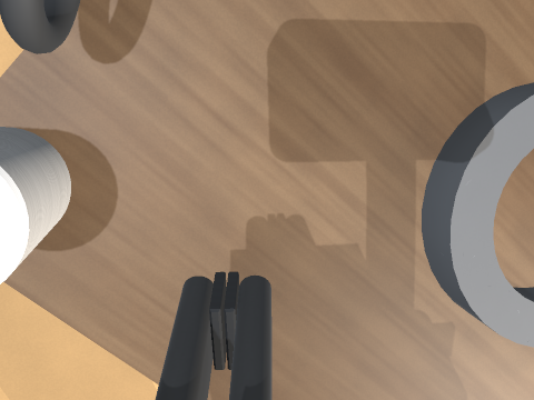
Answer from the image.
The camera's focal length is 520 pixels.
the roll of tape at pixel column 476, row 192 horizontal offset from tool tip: 90 mm to the right
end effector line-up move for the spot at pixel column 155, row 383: 38 mm to the left, then 86 mm down
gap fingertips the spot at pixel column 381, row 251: 112 mm
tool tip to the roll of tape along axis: 77 mm
